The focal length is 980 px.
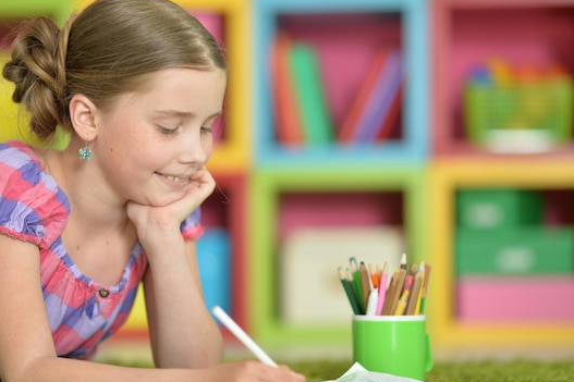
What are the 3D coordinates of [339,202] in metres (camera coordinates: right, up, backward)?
(0.15, -0.03, -2.84)

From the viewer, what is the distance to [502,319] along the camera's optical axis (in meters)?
2.54

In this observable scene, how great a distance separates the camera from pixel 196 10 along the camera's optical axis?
8.58ft

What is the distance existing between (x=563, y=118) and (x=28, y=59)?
5.72 feet

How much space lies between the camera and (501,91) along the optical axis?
256 centimetres

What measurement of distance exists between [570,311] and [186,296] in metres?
1.56

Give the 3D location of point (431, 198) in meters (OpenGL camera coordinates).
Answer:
(0.37, -0.02, -2.51)

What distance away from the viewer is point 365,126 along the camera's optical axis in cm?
260

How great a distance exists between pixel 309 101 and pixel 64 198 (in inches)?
59.9

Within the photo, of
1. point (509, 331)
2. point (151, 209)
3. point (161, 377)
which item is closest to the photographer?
point (161, 377)

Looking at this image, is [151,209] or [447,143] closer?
[151,209]

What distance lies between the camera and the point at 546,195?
2.77 meters

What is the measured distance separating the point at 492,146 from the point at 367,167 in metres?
0.33

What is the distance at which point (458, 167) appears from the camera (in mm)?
2511

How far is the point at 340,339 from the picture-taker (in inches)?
98.0

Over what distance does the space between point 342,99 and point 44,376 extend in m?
1.98

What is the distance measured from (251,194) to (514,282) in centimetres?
72

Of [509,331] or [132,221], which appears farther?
[509,331]

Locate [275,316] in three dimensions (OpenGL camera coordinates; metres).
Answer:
(-0.03, -0.34, -2.64)

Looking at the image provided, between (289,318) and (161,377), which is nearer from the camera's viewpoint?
(161,377)

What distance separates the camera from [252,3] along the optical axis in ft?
8.47

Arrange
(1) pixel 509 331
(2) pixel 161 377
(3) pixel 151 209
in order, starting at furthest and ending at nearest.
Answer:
(1) pixel 509 331 → (3) pixel 151 209 → (2) pixel 161 377

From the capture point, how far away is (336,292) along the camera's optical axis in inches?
99.8
